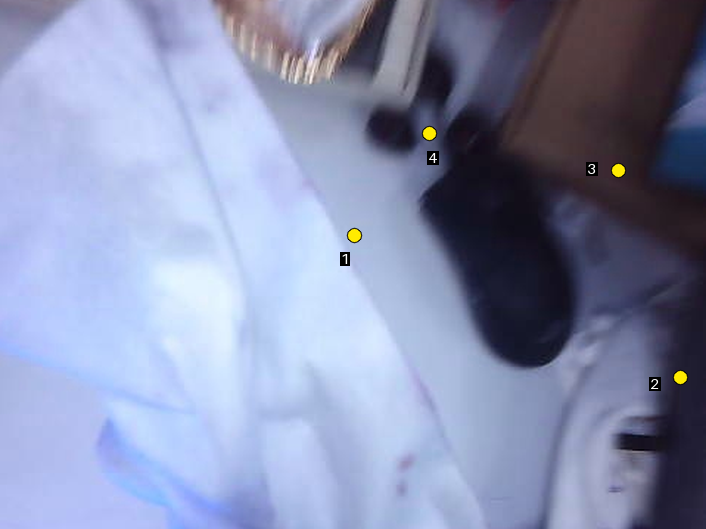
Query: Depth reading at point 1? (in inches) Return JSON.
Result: {"value_in": 15.8}
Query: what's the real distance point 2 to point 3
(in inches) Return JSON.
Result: {"value_in": 5.0}
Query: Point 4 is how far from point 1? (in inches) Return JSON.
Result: {"value_in": 3.0}
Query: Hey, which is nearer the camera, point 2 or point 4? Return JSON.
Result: {"value": "point 2"}
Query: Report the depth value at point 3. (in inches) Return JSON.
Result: {"value_in": 15.3}
